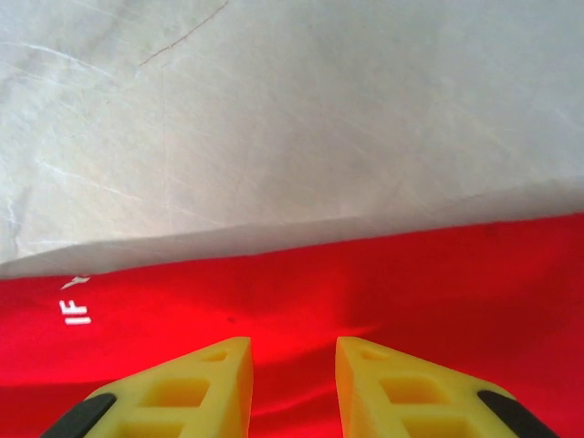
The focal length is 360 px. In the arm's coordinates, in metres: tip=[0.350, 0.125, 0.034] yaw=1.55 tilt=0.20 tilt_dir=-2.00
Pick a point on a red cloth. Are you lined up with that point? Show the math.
Red cloth: pixel (383, 274)
Going straight down, the gripper lands at: (301, 323)
Offset right in the picture ≈ 0.022 m
Offset up in the picture ≈ 0.017 m
Picture right, in the arm's axes = (cos(yaw), sin(yaw)) = (cos(1.55), sin(1.55)) = (0.021, 1.000)
Picture up, in the arm's axes = (-sin(yaw), cos(yaw)) = (-1.000, 0.021)
Move = offset right × picture right + offset up × picture up = 0.022 × (0.021, 1.000) + 0.017 × (-1.000, 0.021) = (-0.017, 0.022) m
New position = tip + move = (0.350, 0.125) + (-0.017, 0.022) = (0.333, 0.147) m
Distance to move = √((-0.017)² + 0.022²) = 0.028 m
Lined up (within 0.02 m)? 0.028 ≥ 0.02, so no
